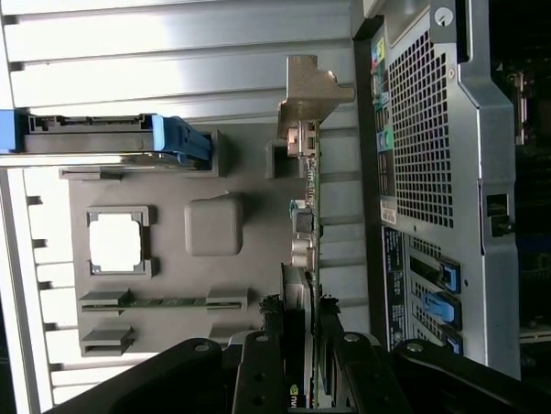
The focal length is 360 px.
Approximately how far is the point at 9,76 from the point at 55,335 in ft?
0.79

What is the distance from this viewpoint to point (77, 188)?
323mm

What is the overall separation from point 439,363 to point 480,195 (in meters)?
0.10

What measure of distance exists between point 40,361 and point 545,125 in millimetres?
508

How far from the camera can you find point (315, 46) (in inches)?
12.60

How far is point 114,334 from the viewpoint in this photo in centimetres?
31.9

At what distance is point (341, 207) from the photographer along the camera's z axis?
0.33 metres

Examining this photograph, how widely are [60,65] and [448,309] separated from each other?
0.36m

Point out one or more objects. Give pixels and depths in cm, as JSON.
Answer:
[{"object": "silver bracket", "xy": [310, 91], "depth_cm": 12.1}]

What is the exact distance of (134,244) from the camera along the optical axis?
0.31 metres

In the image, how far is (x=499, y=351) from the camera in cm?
16.8

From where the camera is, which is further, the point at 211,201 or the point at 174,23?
the point at 174,23

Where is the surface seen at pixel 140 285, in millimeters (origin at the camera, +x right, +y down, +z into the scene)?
(-123, 72, 330)

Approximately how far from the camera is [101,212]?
312 mm

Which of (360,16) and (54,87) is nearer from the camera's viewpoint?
(360,16)

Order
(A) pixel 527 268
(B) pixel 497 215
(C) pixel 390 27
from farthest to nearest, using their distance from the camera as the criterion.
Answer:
(A) pixel 527 268 > (C) pixel 390 27 > (B) pixel 497 215

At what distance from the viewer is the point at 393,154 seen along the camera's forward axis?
276 mm

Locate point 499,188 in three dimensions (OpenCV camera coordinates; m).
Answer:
(0.102, -0.009, 0.163)
